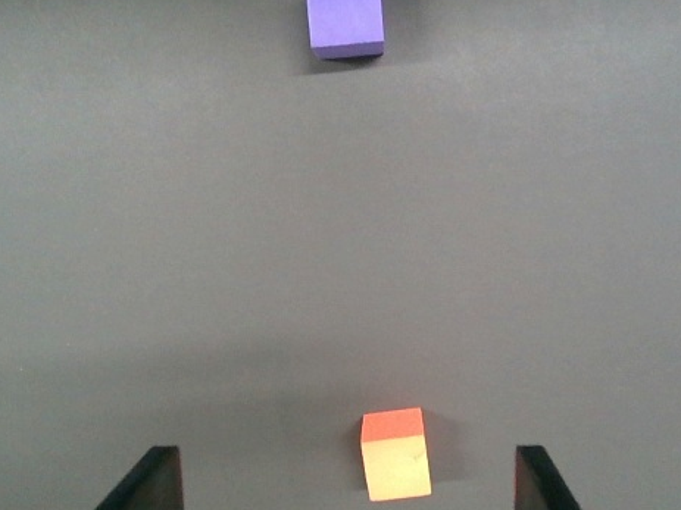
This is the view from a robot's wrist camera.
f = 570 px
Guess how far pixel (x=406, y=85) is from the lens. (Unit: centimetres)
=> 53.0 cm from the camera.
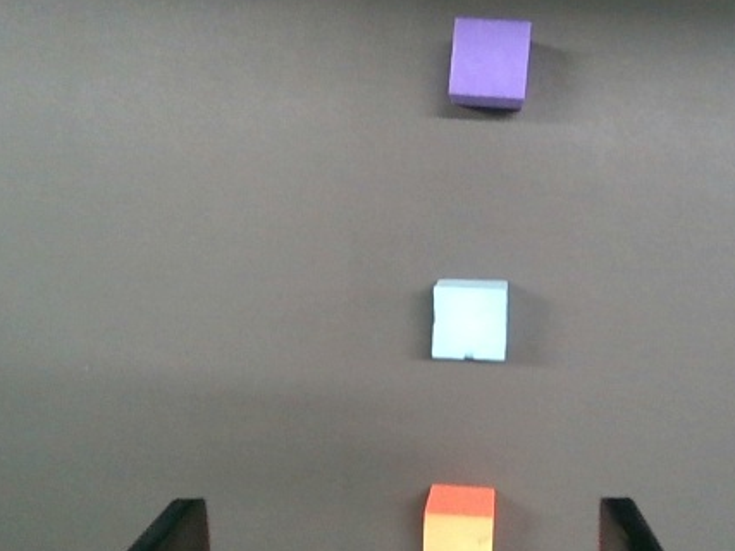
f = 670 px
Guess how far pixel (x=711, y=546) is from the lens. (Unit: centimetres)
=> 58.2 cm from the camera.
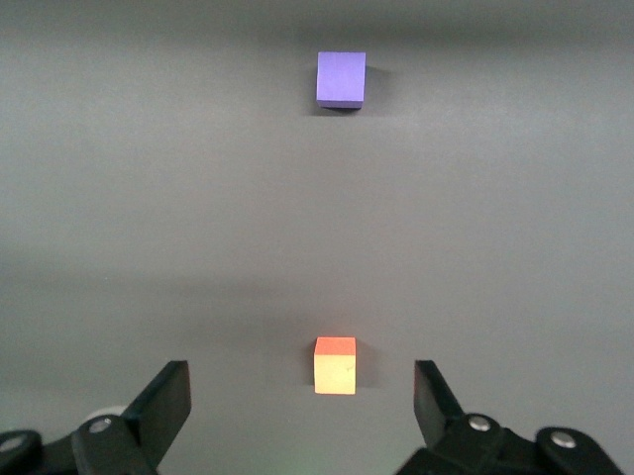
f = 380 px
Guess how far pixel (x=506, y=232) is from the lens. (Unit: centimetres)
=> 56.4 cm from the camera.
